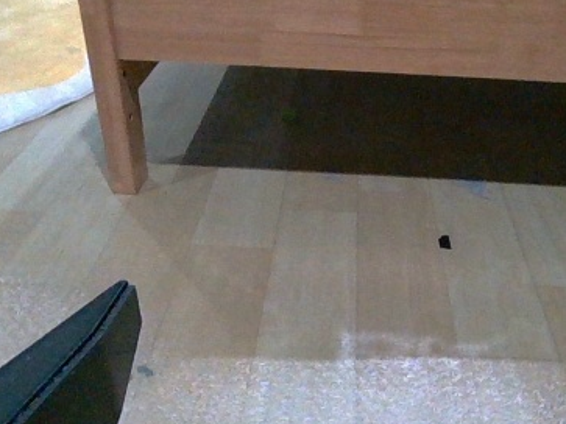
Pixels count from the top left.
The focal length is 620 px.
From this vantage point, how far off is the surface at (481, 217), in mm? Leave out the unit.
996
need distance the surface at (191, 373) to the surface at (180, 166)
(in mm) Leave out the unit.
454
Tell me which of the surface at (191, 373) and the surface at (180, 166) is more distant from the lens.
surface at (180, 166)
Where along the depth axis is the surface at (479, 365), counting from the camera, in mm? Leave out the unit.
748
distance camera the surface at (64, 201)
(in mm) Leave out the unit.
1016
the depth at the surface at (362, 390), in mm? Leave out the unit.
725
